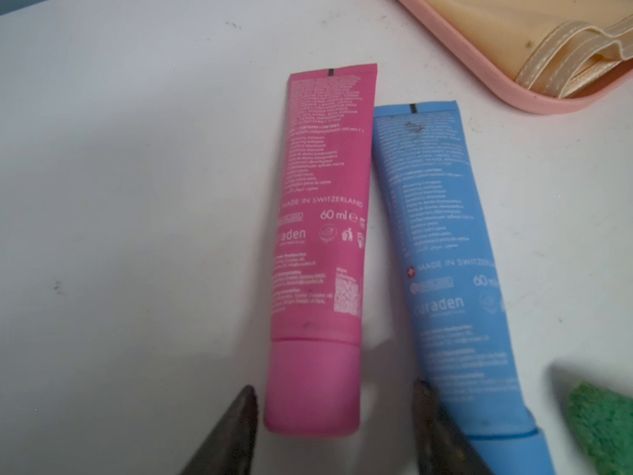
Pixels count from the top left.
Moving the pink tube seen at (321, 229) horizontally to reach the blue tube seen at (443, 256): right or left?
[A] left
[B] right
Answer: [B]
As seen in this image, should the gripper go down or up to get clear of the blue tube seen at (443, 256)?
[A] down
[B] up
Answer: [A]
